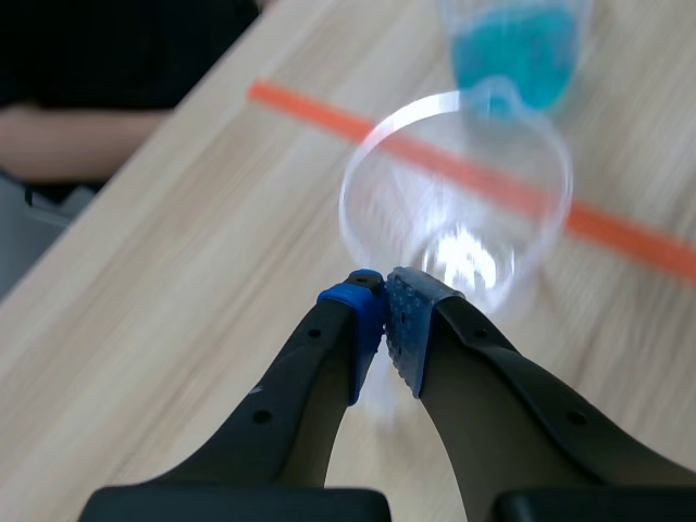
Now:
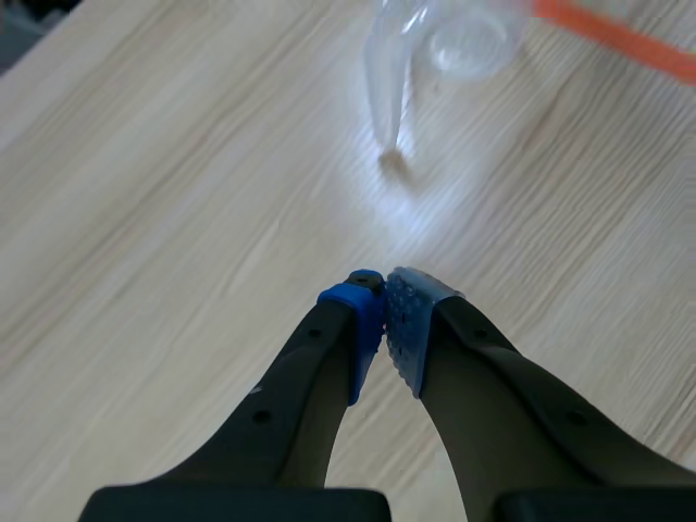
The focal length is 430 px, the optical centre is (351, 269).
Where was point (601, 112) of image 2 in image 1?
[658, 363]
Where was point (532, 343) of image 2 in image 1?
out of view
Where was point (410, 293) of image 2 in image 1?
on the gripper
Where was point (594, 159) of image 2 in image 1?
[662, 438]
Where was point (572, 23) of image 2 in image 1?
[595, 236]
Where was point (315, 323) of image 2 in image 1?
on the gripper
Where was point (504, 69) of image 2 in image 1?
[519, 301]
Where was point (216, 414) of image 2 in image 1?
out of view
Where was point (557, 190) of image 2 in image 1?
hidden
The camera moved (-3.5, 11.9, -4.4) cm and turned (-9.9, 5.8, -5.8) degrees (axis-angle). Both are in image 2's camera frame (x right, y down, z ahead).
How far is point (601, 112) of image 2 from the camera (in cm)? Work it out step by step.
In image 1: (658, 363)
Lens distortion: small
Without the rotation = (658, 363) rotated by (9.9, -5.8, 5.8) degrees = (583, 310)
Disparity in y = 310 - 112 = 198 px
Pixels from centre = 310 - 269 = 41 px
Depth = (focal length * move down - pixels from centre * move ahead) / disparity = (430 * 11.9 - 41 * (-4.4)) / 198 = (5117 - (-180.4)) / 198 = 5297.4 / 198 = 26.8 cm
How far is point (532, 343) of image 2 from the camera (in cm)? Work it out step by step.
In image 1: out of view, so can't triangulate
Depth ≈ 23.2 cm
